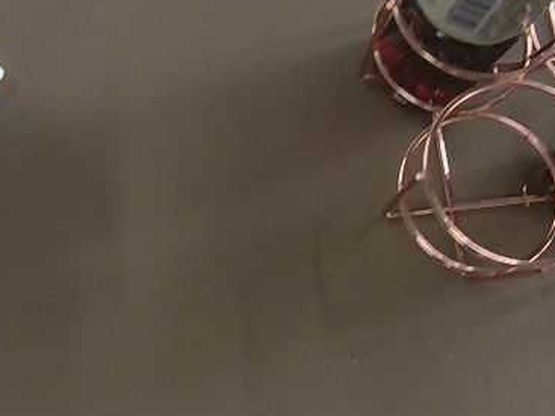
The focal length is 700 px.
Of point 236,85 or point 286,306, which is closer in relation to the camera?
point 286,306

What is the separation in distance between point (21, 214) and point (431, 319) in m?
0.258

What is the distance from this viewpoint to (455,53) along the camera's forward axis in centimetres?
37.8

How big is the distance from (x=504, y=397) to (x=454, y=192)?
0.126 meters

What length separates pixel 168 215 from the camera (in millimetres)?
440

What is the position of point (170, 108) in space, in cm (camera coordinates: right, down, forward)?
(-6.9, -6.5, 45.4)

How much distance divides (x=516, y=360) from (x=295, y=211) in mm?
161

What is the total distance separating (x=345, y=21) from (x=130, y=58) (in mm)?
146

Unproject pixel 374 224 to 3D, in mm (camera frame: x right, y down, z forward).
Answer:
(61, 10, 441)

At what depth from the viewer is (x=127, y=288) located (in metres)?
0.430

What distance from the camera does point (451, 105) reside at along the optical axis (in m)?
0.417

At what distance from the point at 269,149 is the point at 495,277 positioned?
0.532 ft

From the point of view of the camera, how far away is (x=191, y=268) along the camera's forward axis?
0.434m

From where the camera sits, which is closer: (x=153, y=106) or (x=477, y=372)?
(x=477, y=372)

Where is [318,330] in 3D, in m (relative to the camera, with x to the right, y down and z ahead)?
(0.025, 0.073, 0.427)

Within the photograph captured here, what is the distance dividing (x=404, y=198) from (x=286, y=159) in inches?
3.11

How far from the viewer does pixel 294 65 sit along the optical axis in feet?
1.518

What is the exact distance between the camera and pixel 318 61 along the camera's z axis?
1.521ft

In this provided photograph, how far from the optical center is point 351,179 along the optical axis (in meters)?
0.447

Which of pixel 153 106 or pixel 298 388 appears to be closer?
pixel 298 388

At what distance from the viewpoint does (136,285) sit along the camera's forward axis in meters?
0.431
